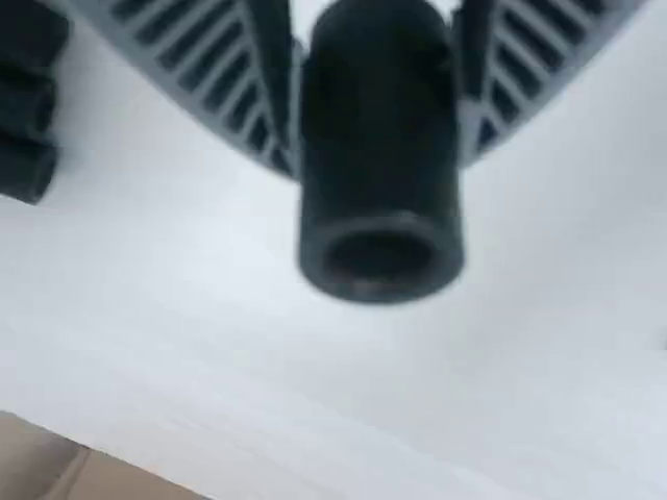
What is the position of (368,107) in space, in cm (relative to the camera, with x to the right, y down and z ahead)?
(0.5, -3.4, 11.1)

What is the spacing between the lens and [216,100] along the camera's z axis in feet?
0.337

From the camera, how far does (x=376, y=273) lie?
11.7cm

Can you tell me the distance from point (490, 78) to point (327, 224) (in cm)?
4.6

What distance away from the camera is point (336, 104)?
11.5 cm

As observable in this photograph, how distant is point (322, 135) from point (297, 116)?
1.4cm

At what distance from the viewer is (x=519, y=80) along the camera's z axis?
0.099 metres

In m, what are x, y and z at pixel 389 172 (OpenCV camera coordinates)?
(0.010, -0.017, 0.104)

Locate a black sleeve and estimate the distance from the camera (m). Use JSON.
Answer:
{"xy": [380, 207], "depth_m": 0.102}

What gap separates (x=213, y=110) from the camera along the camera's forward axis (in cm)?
10.3

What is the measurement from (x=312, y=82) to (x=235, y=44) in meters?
0.029

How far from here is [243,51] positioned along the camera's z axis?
0.099 m

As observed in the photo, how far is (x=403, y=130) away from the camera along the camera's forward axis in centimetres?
10.8

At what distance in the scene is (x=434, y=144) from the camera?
110 millimetres

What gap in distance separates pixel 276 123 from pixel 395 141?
0.030 meters
